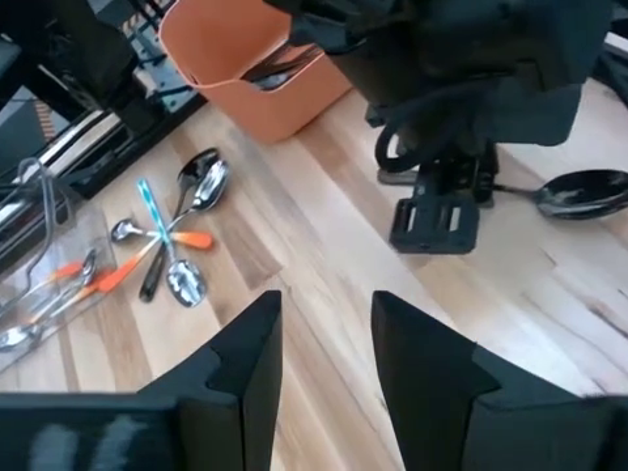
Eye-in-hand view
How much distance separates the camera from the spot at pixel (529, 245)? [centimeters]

33.9 cm

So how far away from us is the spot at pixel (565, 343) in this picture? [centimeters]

30.1 cm

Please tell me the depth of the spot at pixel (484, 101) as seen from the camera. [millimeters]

252 mm

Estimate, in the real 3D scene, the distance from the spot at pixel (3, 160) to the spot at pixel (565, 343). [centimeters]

318.6 cm

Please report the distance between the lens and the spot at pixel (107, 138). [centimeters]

59.4 cm

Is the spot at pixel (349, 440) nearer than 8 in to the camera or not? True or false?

false

